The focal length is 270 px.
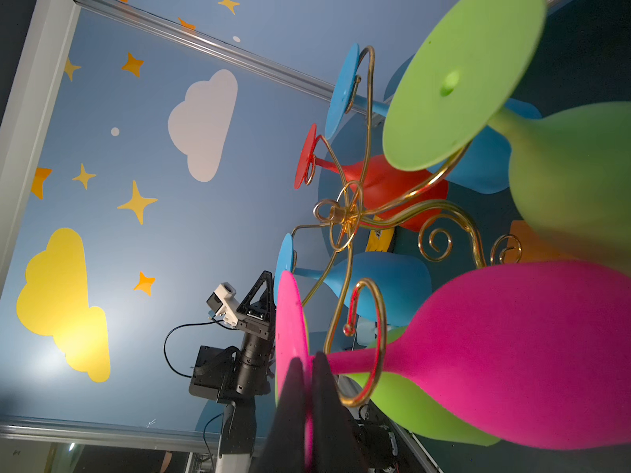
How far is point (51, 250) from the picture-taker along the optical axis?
0.660 metres

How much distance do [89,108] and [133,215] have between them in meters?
0.282

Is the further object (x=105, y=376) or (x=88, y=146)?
(x=105, y=376)

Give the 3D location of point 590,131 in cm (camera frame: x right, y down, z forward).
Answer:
(12.7, -4.6, 12.6)

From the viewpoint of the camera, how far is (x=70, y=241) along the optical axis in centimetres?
66.9

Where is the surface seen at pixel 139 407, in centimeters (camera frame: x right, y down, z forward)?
(-49.4, 44.4, 75.3)

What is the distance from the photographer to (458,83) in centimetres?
10.5

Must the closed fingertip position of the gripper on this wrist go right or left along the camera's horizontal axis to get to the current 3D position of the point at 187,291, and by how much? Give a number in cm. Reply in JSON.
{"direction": "left", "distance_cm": 36.6}

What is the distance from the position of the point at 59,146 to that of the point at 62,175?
0.233 ft

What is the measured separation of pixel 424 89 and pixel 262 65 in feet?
2.503

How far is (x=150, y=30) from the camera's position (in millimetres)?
665

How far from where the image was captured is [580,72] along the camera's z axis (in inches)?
14.56

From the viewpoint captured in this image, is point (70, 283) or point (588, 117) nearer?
point (588, 117)

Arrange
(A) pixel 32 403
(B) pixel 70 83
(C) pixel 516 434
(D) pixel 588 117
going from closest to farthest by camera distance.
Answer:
(C) pixel 516 434 < (D) pixel 588 117 < (B) pixel 70 83 < (A) pixel 32 403

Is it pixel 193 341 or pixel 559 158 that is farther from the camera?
pixel 193 341

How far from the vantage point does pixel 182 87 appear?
70.8cm

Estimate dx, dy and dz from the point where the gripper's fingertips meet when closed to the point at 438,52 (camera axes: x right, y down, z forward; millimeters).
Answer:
(63, -124, 25)

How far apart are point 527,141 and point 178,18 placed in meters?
0.846

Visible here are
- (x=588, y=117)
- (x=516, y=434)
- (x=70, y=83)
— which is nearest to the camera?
(x=516, y=434)

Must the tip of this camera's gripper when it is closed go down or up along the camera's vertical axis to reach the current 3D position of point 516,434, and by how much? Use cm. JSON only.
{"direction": "down", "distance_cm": 2.6}

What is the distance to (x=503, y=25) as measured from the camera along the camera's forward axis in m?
0.090

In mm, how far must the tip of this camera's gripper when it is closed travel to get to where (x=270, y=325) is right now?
368

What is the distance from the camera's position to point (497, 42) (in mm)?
91

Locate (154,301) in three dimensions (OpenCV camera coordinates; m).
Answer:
(-0.456, 0.169, 0.739)

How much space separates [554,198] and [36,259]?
0.985 m

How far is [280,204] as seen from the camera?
0.811 metres

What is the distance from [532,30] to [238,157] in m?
0.766
